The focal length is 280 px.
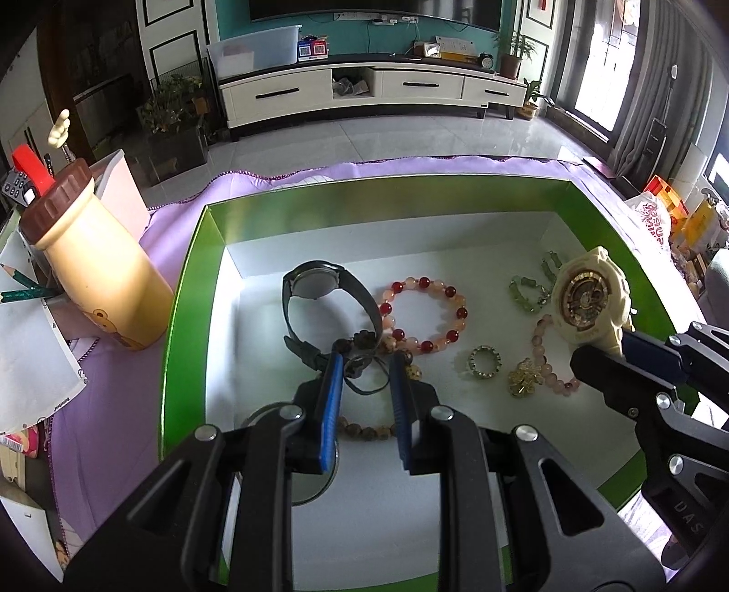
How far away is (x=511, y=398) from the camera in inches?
5.80

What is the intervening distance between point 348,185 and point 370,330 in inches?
3.54

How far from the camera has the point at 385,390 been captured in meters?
0.153

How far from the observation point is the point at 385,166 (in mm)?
298

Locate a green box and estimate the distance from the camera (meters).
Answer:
(182, 318), 0.106 meters

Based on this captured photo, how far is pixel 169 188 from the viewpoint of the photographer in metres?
1.100

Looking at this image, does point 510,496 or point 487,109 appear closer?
point 510,496

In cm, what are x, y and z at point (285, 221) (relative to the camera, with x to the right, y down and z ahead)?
(-4.9, -4.2, 16.6)

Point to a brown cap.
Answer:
[59, 203]

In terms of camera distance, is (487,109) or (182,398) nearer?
(182,398)

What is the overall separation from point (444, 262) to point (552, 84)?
2.895 metres

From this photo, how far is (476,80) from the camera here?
1340mm

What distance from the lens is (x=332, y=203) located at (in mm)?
164

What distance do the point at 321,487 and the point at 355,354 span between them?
3.10 inches

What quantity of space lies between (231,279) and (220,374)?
2.71 inches

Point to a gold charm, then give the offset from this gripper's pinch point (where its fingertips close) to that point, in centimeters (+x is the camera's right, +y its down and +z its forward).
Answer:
(523, 378), offset (10.2, 2.3, 2.1)

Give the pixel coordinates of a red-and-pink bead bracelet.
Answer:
(428,313)

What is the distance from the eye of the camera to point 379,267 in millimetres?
205

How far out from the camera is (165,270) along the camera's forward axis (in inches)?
8.18

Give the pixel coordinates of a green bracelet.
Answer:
[523,296]

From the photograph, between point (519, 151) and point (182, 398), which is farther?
point (519, 151)

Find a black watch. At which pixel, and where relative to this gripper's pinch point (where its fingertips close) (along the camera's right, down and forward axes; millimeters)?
[318, 291], offset (-30, -33, 54)

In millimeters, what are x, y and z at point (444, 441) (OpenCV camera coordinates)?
(23, 44, 69)
